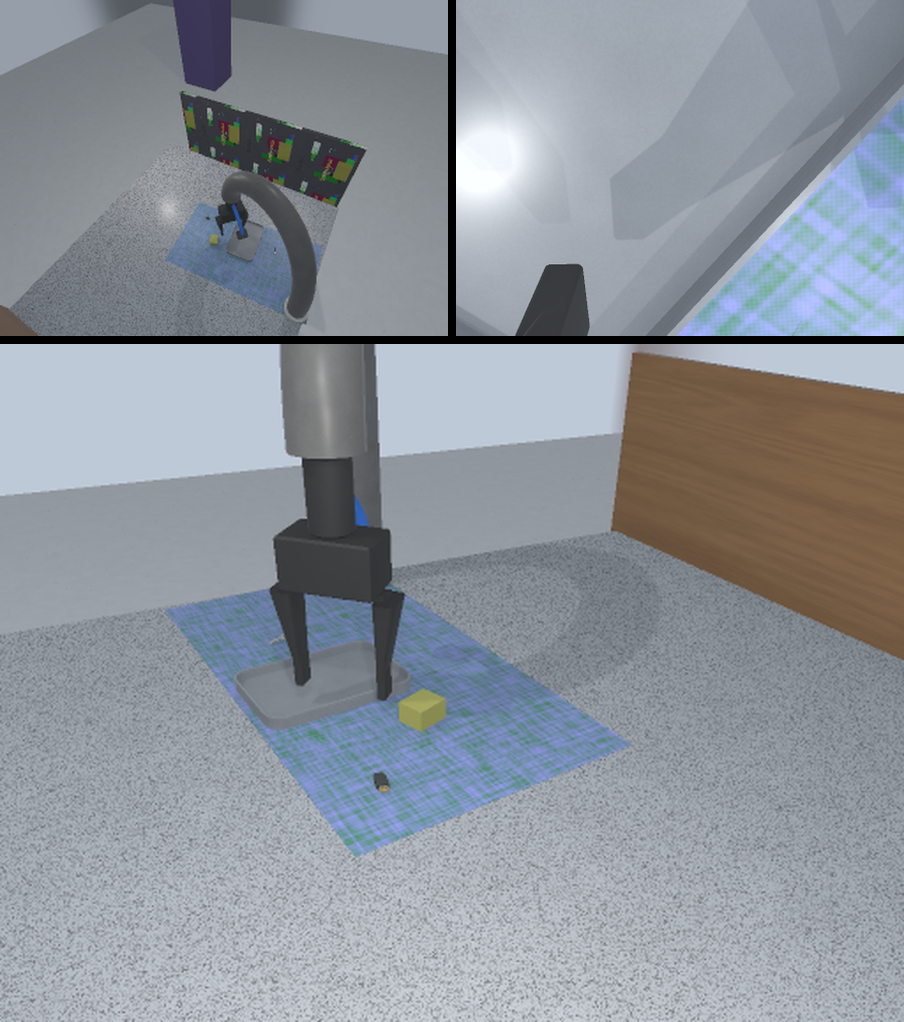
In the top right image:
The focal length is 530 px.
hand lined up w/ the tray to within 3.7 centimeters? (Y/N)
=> N
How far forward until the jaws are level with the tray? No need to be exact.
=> About 3 centimeters
